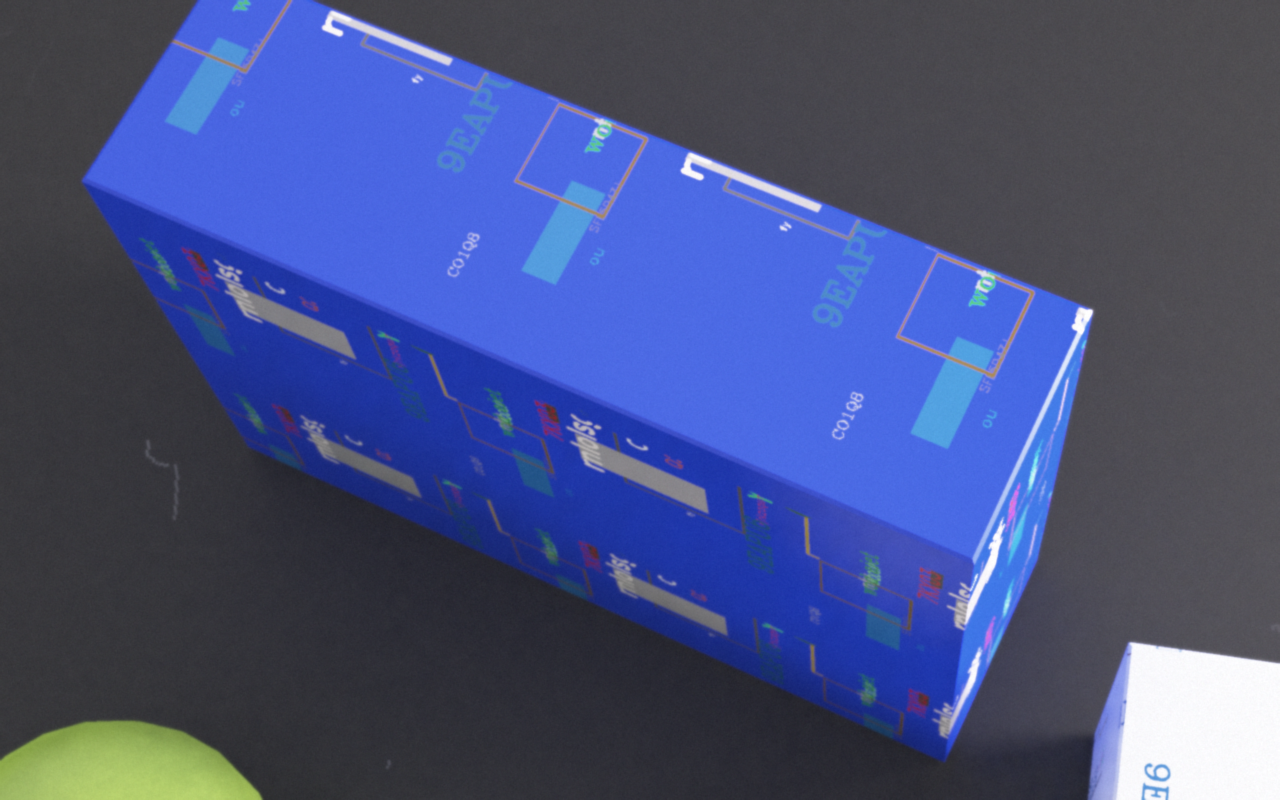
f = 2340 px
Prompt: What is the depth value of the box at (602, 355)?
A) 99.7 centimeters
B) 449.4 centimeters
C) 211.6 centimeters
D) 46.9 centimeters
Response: D) 46.9 centimeters

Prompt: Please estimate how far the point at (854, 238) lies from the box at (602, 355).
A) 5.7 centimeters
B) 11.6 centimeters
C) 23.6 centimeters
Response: A) 5.7 centimeters

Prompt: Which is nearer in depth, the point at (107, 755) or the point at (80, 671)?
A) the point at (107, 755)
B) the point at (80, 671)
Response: A) the point at (107, 755)

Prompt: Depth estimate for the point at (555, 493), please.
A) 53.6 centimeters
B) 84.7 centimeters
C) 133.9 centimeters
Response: A) 53.6 centimeters

